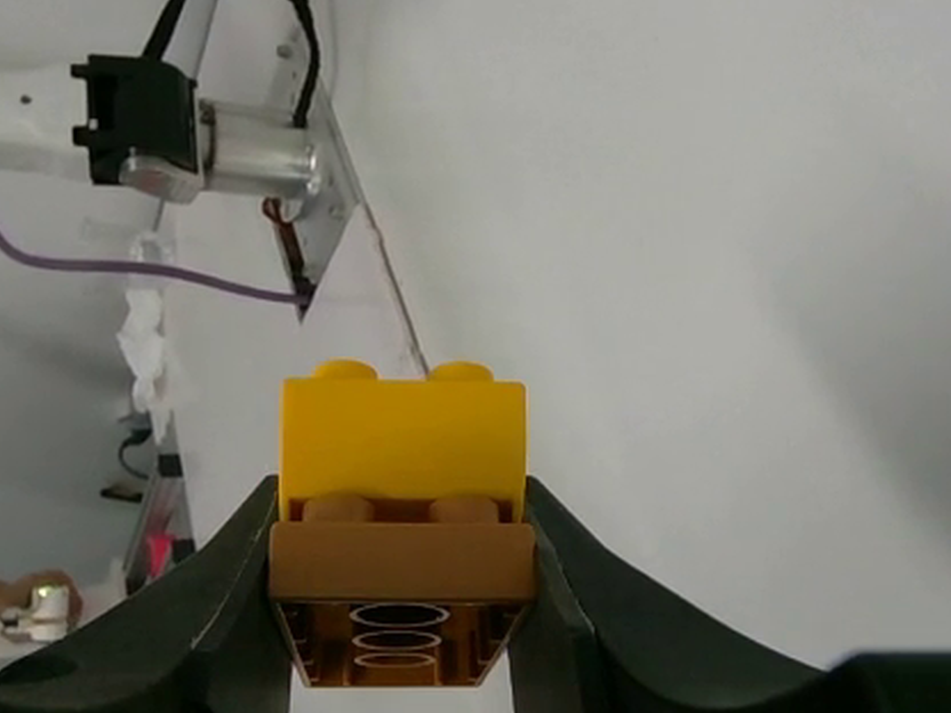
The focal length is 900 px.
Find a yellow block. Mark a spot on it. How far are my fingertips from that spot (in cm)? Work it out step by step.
Where the fingertips would meet: at (401, 498), depth ≈ 14.9 cm
Yellow block: at (435, 437), depth ≈ 11.4 cm
Ahead = object depth − fingertip depth = 11.4 − 14.9 = -3.5 cm
Right of the fingertips ≈ 0.5 cm
Down from the fingertips ≈ -1.3 cm
Total distance = √(ahead² + right² + down²) = √((-3.5)² + 0.5² + (-1.3)²) = 3.8 cm
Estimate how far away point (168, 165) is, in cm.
58.7
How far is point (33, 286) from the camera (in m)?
1.23
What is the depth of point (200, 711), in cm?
7.2
